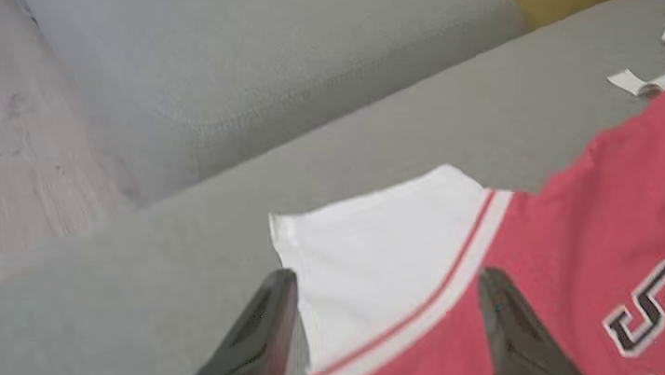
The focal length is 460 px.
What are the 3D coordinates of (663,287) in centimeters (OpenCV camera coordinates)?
(17.9, 5.3, 22.1)

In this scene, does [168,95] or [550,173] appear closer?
[550,173]

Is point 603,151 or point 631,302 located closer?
point 631,302

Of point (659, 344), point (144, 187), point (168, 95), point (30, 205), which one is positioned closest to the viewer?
point (659, 344)

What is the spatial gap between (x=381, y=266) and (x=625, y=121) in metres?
0.215

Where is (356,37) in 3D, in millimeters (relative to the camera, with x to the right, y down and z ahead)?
(30, -176, 568)

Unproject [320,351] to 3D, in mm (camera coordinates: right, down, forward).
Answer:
(-6, 82, 221)

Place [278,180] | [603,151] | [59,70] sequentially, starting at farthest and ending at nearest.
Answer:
[59,70] > [278,180] > [603,151]

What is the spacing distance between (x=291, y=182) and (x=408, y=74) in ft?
0.978

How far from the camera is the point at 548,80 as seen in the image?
1.302 ft

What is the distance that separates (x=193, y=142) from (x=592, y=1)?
60.3 cm

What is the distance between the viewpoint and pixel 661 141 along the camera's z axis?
29.2cm

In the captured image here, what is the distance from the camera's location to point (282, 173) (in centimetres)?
35.0

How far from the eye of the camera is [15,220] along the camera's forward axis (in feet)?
3.062

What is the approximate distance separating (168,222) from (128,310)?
75mm

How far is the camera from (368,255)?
265 millimetres

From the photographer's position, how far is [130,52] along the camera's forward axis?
2.004 feet

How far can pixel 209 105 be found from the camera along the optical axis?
50.5 centimetres

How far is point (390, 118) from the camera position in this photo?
0.389m

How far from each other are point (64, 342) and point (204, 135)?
0.274 meters

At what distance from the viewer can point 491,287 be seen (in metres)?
0.092

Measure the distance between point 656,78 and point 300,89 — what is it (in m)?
0.346

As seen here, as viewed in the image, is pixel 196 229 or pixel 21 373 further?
pixel 196 229
